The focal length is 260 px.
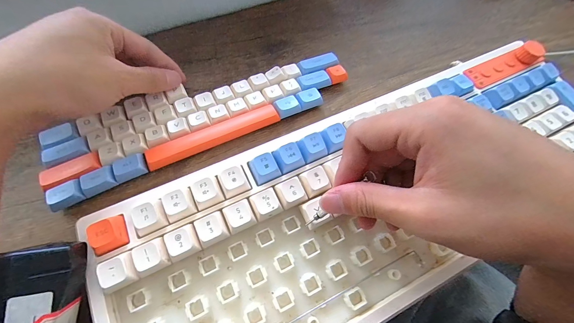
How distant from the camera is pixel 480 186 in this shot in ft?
0.33

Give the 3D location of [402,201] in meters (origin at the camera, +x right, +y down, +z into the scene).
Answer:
(0.056, 0.019, 0.123)

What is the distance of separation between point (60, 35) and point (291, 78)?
16.8cm

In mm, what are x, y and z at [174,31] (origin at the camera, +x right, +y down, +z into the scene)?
(-124, -143, 280)

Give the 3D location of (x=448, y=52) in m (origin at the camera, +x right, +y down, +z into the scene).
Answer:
(0.182, -0.123, 0.289)

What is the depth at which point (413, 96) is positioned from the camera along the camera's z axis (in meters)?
0.20

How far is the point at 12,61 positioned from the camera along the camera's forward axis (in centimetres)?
13.3

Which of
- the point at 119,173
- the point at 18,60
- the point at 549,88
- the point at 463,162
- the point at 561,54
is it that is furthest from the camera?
the point at 561,54

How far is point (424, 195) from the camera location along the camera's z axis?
117 millimetres

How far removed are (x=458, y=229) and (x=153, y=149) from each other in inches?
8.12

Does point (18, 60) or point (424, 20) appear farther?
point (424, 20)

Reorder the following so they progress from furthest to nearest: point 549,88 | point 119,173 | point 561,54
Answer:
point 561,54 > point 549,88 > point 119,173

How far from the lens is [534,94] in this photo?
220 millimetres

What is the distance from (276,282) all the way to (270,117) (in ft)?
0.44

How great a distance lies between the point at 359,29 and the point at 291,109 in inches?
5.94

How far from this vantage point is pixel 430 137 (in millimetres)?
111

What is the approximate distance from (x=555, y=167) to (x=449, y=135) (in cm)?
3.6

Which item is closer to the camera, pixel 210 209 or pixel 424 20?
pixel 210 209

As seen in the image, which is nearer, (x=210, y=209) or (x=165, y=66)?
(x=210, y=209)

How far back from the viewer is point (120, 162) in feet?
0.65

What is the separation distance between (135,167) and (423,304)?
0.29 m

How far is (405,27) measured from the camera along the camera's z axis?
30.4cm

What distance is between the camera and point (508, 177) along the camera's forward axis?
9.8 cm
